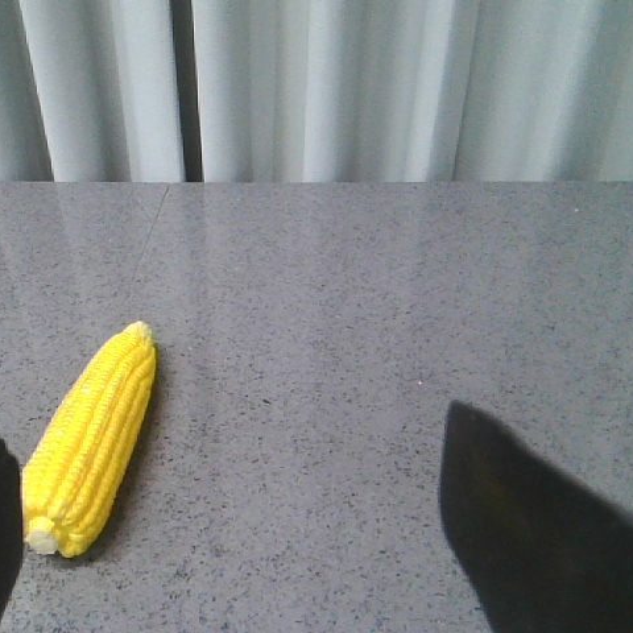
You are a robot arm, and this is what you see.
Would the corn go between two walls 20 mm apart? No
